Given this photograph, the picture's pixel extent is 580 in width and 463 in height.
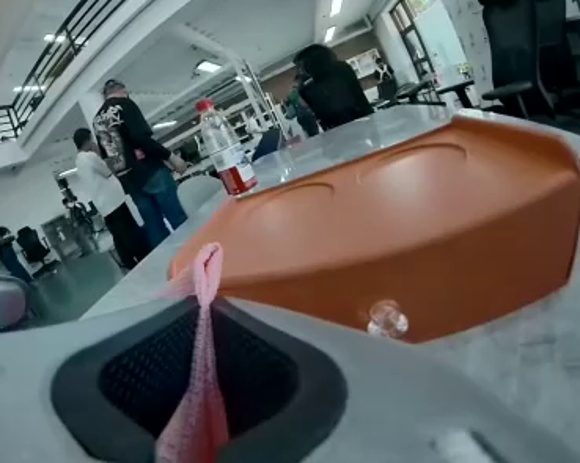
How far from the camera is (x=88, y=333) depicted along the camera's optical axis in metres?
0.058

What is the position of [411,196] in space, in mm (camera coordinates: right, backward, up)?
(73, -144, 18)

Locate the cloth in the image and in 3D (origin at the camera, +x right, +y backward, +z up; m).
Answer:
[200, 397], at (-0.033, -0.093, -0.075)

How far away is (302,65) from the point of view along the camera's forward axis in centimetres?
113.2

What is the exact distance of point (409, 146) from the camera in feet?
0.691

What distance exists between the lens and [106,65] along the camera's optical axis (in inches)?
70.62

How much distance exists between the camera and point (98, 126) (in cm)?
109.1

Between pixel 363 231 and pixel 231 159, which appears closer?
pixel 363 231

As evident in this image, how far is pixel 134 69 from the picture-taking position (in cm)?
255.6

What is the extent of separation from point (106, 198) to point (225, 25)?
3205 millimetres

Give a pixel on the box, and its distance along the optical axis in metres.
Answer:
(417,218), 0.124 metres

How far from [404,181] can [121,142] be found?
1.573 meters

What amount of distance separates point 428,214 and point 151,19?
2.967 m

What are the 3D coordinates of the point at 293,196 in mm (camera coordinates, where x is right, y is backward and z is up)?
(3, -216, 31)

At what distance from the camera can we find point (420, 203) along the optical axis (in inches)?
5.30

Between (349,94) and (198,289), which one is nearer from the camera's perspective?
(198,289)

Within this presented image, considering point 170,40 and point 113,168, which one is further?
point 170,40

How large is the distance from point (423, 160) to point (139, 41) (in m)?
2.994

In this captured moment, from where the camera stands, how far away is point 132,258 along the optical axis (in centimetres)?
195.7
